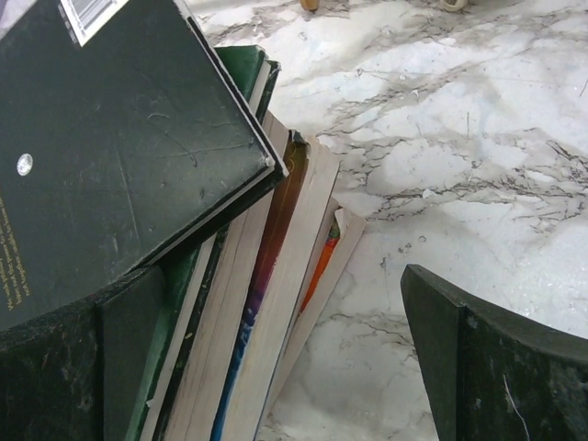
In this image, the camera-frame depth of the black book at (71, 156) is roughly 6.6 in.
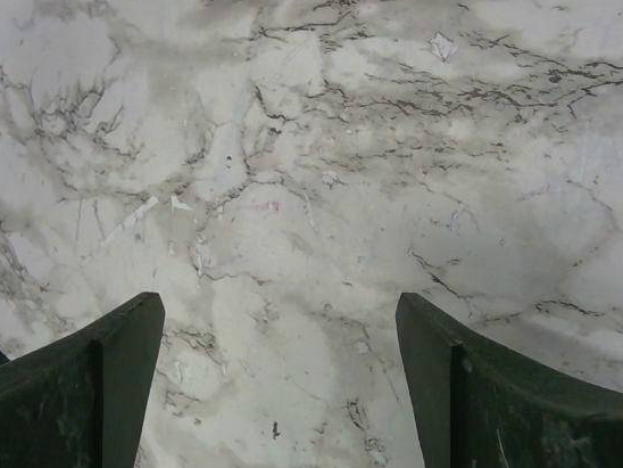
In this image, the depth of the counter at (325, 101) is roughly 8.6 in.
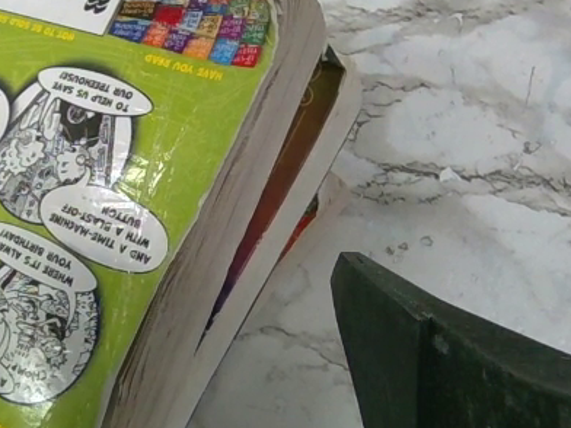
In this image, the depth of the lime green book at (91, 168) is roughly 6.8 in.
